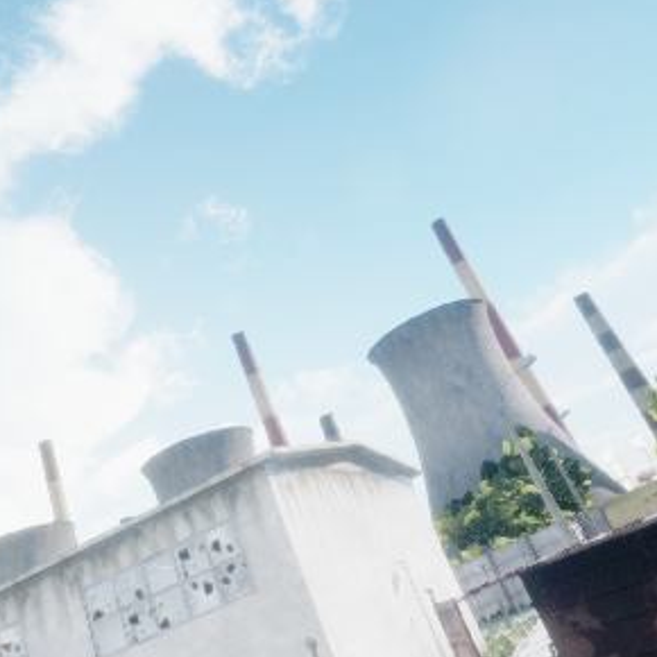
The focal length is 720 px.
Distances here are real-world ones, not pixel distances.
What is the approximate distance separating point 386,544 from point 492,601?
82.9ft

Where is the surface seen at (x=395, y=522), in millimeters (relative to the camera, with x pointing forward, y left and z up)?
(29878, -2432, -7543)

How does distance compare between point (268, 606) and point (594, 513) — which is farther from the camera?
point (594, 513)

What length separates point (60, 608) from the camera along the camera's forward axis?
72.5 ft

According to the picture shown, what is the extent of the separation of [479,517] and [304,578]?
1563 inches

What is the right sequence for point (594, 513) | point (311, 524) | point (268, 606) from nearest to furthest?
point (268, 606)
point (311, 524)
point (594, 513)

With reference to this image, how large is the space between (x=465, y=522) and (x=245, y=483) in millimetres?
35450

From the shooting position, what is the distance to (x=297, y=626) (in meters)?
19.5

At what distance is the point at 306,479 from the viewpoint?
76.5 feet

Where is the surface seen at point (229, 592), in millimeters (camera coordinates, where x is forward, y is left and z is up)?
(55760, 7818, -19587)

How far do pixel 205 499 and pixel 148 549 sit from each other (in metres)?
2.33

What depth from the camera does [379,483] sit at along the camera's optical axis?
1202 inches

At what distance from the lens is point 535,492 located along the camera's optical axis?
51.9 metres

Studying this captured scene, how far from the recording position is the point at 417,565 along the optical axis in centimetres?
2980

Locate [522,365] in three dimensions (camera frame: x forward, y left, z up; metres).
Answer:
(33.00, -8.26, -1.46)

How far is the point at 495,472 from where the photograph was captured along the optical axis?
57523mm

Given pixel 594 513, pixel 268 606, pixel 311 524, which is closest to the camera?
pixel 268 606

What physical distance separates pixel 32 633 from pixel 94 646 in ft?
7.67

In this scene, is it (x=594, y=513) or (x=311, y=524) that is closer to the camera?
(x=311, y=524)

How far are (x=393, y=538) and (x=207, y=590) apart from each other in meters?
14.0

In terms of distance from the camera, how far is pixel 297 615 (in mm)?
19553

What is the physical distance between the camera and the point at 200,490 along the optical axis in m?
20.8
